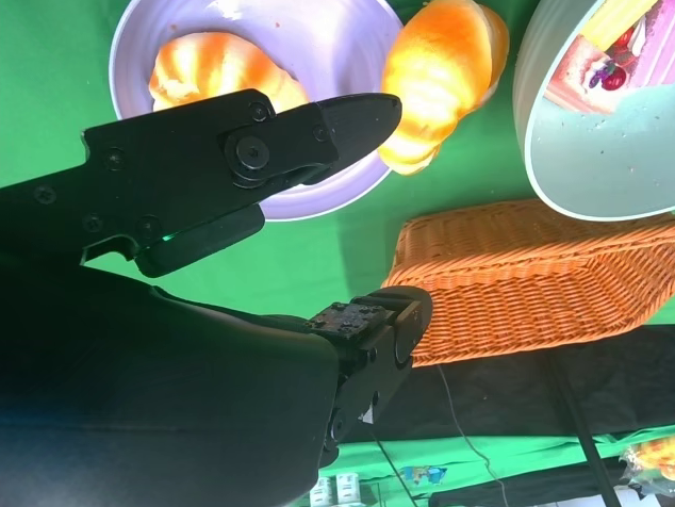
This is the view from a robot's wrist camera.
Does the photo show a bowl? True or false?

true

